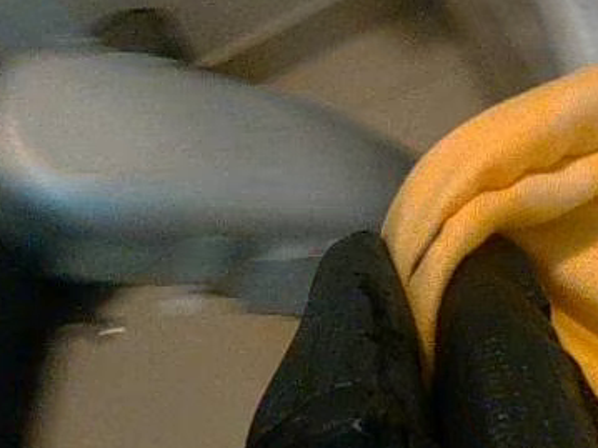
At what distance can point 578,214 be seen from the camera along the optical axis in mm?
90

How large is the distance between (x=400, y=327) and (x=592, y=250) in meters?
0.036

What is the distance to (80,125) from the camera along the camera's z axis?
0.794 ft

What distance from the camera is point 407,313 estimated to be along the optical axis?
0.243 feet

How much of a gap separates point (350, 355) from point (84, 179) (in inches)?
7.27

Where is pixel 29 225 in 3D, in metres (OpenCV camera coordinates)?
(-0.091, 0.001, 0.239)

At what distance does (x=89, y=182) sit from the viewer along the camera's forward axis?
0.233 m

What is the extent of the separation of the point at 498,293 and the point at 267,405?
27mm

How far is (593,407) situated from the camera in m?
0.063

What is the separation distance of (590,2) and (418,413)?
261mm

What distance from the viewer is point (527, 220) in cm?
8.5

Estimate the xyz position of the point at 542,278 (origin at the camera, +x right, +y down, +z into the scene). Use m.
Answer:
(0.033, 0.007, 0.089)

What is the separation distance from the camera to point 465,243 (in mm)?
78

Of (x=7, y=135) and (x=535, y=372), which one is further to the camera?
(x=7, y=135)

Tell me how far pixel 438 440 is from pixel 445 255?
0.021m

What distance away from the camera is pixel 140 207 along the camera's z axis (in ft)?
0.785

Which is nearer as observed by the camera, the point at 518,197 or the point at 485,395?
the point at 485,395

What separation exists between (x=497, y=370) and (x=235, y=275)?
0.687ft

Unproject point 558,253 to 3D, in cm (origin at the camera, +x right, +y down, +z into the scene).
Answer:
(3.5, 0.4, 8.9)

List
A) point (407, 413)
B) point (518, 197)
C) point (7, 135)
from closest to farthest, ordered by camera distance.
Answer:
point (407, 413), point (518, 197), point (7, 135)

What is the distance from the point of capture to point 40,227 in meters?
0.239

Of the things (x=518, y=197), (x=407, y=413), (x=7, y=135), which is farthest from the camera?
(x=7, y=135)
